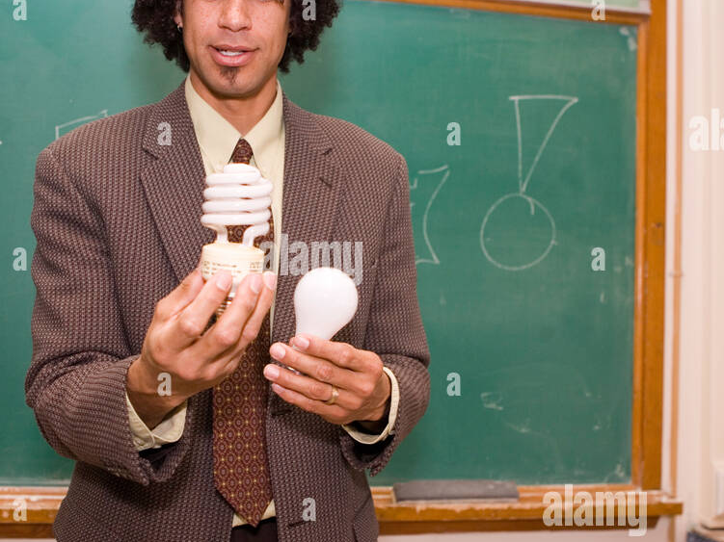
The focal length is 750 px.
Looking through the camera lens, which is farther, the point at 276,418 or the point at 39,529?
the point at 39,529

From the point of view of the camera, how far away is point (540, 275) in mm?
2484

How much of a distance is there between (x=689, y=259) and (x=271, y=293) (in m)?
2.02

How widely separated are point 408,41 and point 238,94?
48.1 inches

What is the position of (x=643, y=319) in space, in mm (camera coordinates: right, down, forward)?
(934, 164, 2559)

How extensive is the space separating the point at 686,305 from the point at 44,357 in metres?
2.17

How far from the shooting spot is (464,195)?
2435mm

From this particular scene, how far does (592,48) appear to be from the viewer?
8.36 feet

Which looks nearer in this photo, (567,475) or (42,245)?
(42,245)

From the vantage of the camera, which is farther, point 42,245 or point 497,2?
point 497,2

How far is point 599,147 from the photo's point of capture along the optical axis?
2545mm

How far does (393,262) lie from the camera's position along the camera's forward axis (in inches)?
55.3

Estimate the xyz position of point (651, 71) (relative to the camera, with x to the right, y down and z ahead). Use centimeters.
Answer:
(95, -66, 258)

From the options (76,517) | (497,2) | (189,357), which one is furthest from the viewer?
(497,2)

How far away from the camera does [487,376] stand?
2435 mm

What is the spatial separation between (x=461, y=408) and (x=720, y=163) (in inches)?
46.8

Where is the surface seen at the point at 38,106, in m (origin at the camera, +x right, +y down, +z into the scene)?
(-0.95, -0.48, 2.16)

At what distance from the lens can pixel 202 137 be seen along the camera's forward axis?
130 centimetres

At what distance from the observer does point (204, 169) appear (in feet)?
4.12

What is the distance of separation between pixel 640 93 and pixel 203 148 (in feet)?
5.93

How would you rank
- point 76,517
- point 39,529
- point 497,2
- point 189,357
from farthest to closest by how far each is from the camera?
point 497,2, point 39,529, point 76,517, point 189,357

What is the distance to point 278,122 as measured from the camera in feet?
4.51

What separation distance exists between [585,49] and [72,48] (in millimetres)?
1624
